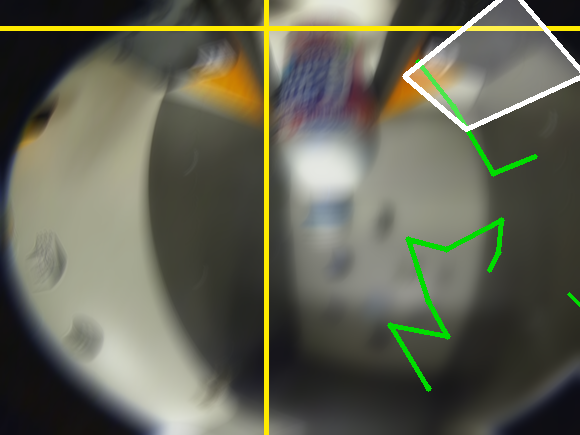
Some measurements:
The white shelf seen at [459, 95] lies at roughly 0.188 m from the camera.
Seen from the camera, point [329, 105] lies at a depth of 0.092 m.
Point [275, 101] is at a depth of 0.118 m.
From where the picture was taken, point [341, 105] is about 0.092 m away.
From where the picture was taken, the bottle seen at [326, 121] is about 0.093 m away.
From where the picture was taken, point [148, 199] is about 0.185 m away.
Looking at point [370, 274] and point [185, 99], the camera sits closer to point [185, 99].
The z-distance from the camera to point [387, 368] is 0.331 m.
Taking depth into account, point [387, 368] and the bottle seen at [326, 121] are 0.533 m apart.
